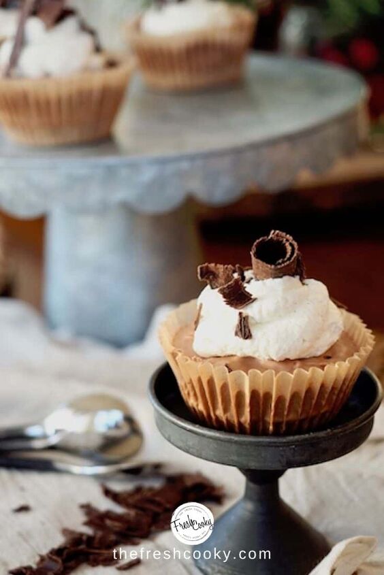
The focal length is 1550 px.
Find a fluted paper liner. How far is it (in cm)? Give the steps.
Position in the image: (265, 388)
Edges: (178, 382), (351, 388)
Size in pixels = √((351 - 178)² + (388 - 382)²) = 173 px
True size ≈ 5.8 cm
Distance = focal length · true size / size in pixels = 1550 · 5.8 / 173 = 52.0 cm
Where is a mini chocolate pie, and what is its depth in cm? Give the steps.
Position in the image: (265, 345)
Edges: (161, 326), (365, 361)
Size in pixels = √((365 - 161)² + (361 - 326)²) = 207 px
True size ≈ 6.9 cm
Distance = focal length · true size / size in pixels = 1550 · 6.9 / 207 = 51.7 cm
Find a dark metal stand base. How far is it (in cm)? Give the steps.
Position in the image: (263, 535)
Edges: (199, 546), (320, 533)
Size in pixels = √((320 - 199)² + (546 - 533)²) = 122 px
True size ≈ 4.3 cm
Distance = focal length · true size / size in pixels = 1550 · 4.3 / 122 = 54.6 cm
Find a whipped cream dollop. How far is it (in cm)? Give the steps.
Position in the image: (269, 321)
Edges: (197, 326), (342, 316)
Size in pixels = √((342 - 197)² + (326 - 316)²) = 145 px
True size ≈ 4.8 cm
Distance = focal length · true size / size in pixels = 1550 · 4.8 / 145 = 51.3 cm
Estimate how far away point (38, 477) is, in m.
0.636
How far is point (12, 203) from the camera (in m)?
0.744
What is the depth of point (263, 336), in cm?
51.6
